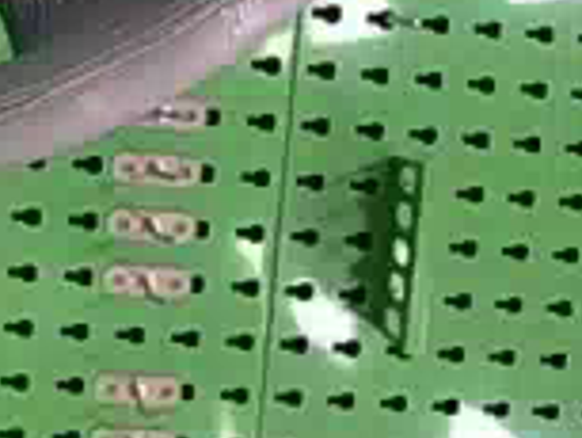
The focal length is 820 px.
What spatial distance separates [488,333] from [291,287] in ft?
0.632

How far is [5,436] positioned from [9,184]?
0.230m

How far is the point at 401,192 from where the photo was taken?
2.430 feet

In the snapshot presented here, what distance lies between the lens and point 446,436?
0.822 m

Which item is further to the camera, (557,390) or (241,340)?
(557,390)

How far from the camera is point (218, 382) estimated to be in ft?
2.486

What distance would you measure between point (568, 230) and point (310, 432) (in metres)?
0.304

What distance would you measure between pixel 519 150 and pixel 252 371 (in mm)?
316

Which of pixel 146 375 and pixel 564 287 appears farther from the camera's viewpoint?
pixel 564 287

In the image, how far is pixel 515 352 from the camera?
0.826 m

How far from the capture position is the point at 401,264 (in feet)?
2.412

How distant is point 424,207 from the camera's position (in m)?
0.713

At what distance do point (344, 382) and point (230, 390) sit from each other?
10.5cm

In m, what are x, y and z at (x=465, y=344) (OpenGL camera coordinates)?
(0.156, -0.115, -0.813)

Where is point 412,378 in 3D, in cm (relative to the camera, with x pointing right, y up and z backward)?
(10.7, -14.6, -80.5)

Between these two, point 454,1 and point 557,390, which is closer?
point 454,1

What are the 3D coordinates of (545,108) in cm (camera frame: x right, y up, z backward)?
(22.6, 10.2, -79.9)

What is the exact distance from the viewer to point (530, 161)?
2.633 ft

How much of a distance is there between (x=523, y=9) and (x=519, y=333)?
29.8 cm

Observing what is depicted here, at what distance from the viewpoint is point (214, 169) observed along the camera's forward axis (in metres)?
0.729

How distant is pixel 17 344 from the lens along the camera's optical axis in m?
0.706
